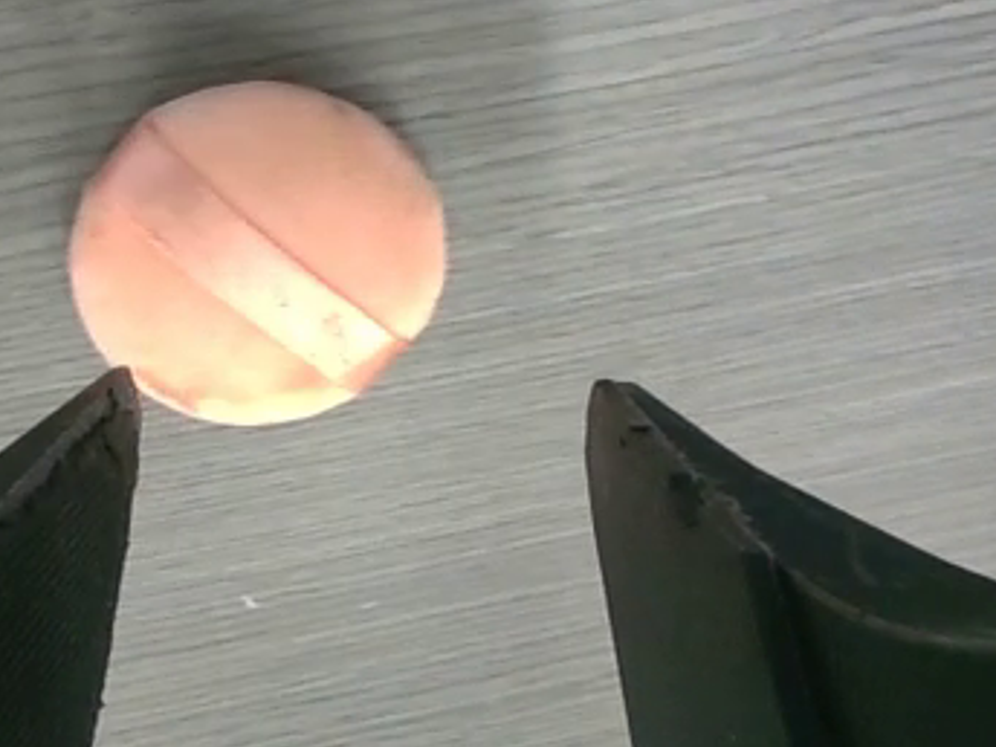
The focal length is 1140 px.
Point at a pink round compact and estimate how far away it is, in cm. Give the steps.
Pixel: (259, 253)
Endpoints: (123, 141), (390, 363)
Apparent size = √((390 − 123)² + (363 − 141)²) = 347 px
True size ≈ 5.5 cm
Depth = focal length × true size ÷ apparent size = 1140 × 5.5 ÷ 347 = 18.1 cm
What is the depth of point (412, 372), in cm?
20.5
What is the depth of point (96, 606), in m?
0.12
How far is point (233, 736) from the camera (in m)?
0.25
